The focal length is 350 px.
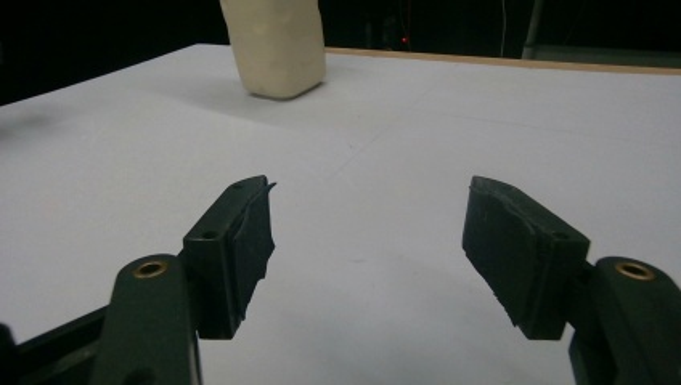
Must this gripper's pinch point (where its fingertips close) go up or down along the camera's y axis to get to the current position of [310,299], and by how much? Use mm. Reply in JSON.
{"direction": "down", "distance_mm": 44}

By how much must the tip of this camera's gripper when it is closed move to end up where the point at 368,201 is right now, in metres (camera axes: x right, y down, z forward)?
(0.009, -0.001, 0.107)

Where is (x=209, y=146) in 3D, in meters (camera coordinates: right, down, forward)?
(-0.114, -0.040, 0.305)

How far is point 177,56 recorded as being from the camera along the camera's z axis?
0.595 metres

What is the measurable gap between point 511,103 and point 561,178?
4.77 inches

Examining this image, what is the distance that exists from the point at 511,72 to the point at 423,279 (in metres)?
0.308

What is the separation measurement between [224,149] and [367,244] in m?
0.168

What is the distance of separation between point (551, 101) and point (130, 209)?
13.79 inches

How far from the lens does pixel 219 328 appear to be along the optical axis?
0.250 feet

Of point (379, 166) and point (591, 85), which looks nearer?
point (379, 166)

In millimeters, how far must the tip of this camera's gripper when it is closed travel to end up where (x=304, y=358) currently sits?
72

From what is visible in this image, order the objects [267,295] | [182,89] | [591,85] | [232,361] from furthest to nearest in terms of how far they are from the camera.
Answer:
[182,89] > [591,85] > [267,295] > [232,361]

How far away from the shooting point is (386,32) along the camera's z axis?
186.5cm

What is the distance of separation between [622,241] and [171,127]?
0.368 meters

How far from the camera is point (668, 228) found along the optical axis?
0.176m

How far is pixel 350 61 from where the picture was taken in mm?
477

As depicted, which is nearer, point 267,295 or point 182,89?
point 267,295

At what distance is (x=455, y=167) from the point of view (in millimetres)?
240

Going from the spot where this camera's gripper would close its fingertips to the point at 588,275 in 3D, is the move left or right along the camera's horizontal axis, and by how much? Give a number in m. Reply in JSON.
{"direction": "right", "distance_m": 0.041}

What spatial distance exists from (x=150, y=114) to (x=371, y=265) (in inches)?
12.95

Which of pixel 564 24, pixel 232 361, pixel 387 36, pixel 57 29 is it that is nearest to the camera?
pixel 232 361

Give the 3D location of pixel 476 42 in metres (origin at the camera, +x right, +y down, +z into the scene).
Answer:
(0.613, -0.675, 1.563)

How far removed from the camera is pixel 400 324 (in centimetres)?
15.0

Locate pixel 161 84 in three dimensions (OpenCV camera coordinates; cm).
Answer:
(-24.5, -14.9, 47.7)

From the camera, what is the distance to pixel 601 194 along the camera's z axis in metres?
0.201

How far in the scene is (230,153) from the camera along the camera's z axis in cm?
29.2
